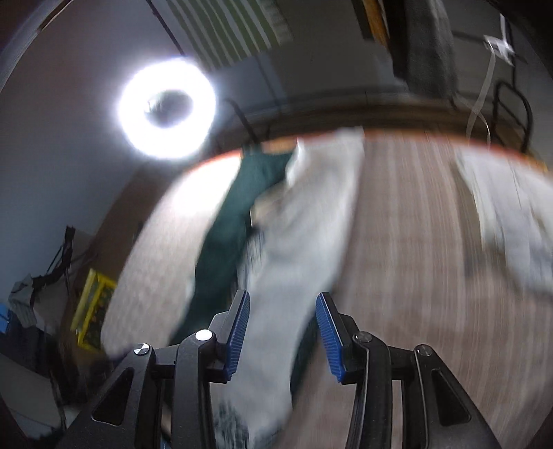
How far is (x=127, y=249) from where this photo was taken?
1174mm

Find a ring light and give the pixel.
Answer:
(167, 106)

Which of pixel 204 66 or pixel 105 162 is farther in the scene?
pixel 105 162

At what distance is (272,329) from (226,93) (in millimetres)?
1632

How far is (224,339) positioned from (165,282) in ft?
1.226

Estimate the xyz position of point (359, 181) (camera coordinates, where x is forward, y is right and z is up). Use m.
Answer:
(0.325, 0.133, 0.096)

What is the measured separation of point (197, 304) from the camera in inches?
11.90

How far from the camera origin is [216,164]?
1.872 feet

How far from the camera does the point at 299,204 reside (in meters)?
0.346

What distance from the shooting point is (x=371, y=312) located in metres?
0.213

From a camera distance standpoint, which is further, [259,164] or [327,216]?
[259,164]

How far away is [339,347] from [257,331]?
200mm

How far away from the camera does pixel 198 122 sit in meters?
0.524

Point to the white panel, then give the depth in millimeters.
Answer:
[304, 221], 324 millimeters

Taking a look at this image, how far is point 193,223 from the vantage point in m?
0.445

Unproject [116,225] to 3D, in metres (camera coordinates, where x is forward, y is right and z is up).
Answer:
(1.526, -1.481, 0.132)

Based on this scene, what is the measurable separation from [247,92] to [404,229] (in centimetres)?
150.3

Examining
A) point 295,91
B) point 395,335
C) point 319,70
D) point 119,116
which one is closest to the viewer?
point 395,335

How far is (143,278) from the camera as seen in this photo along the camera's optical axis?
436mm
